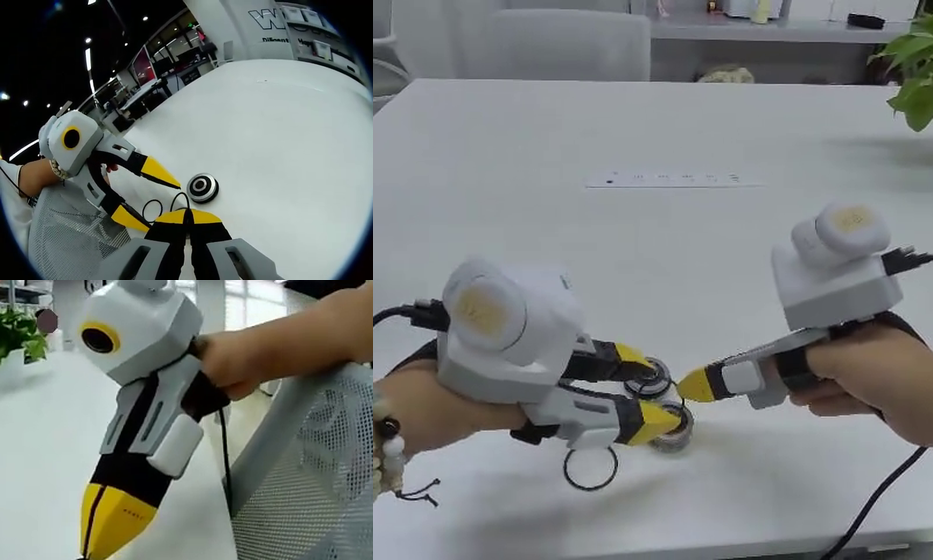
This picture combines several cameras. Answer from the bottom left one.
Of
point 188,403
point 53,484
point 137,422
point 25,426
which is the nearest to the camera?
point 188,403

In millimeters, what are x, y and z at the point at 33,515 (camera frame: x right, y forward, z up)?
(-141, 183, -89)

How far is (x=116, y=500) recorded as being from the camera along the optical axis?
0.117m

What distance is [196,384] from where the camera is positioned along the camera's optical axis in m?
0.144

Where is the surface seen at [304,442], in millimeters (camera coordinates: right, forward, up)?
(127, 235, -17)

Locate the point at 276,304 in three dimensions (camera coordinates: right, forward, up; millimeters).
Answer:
(2593, 5657, 3027)

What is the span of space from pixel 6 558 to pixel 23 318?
0.763m

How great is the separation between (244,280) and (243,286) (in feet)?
0.567

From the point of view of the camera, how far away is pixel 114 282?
0.436 feet

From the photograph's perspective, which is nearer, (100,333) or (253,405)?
(100,333)

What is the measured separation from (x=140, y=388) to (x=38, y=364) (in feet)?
4.055

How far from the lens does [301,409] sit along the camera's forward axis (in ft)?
0.819

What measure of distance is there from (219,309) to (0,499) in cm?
622.8

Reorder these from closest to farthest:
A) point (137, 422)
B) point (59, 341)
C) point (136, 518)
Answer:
point (136, 518) < point (137, 422) < point (59, 341)

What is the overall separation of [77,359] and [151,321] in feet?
4.191

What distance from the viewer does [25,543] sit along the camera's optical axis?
0.151m

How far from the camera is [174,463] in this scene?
0.420 ft

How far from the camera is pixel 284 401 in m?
0.268

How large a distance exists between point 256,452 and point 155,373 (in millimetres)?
170

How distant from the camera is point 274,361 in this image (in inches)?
7.88

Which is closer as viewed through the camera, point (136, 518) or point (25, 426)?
point (136, 518)

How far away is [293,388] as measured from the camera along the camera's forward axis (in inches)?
10.37

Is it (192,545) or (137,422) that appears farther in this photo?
(192,545)
